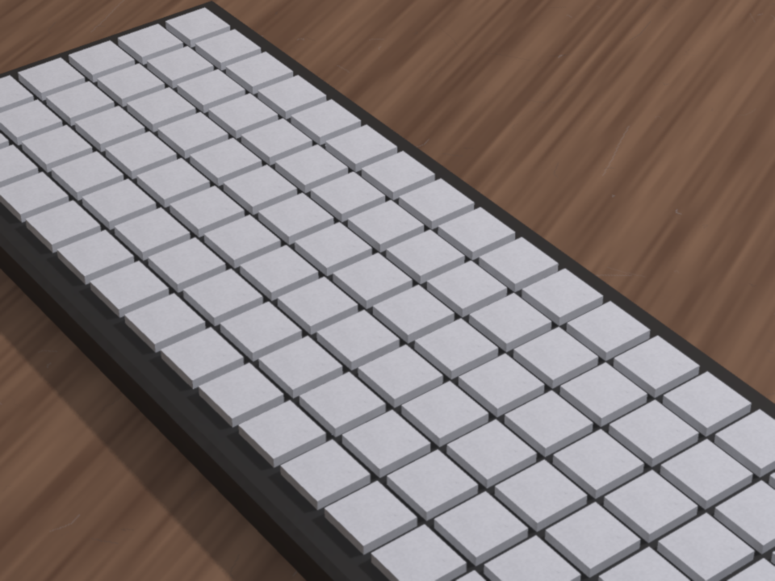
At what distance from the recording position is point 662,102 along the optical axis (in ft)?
2.075

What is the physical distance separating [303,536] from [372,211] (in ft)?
0.436

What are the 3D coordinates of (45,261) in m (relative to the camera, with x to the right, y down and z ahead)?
(-0.099, -0.009, 0.537)

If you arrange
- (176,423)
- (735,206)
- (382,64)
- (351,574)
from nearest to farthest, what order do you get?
(351,574) < (176,423) < (735,206) < (382,64)

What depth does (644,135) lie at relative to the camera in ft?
2.020

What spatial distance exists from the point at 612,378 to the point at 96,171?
0.177 meters

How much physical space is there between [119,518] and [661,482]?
13.7cm

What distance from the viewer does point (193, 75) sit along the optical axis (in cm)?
61.5

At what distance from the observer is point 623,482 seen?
0.463 m

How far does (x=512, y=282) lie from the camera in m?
0.525

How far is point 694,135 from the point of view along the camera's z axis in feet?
2.021

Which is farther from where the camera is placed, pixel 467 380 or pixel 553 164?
pixel 553 164

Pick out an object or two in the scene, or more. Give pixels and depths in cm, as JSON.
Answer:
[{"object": "keyboard", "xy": [364, 329], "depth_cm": 50.7}]

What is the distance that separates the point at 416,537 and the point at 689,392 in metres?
0.090

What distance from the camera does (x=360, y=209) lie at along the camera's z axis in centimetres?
55.5

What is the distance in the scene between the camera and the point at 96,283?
1.718ft

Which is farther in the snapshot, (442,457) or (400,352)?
(400,352)

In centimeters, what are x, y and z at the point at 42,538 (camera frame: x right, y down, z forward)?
(-8.7, 6.2, 46.8)
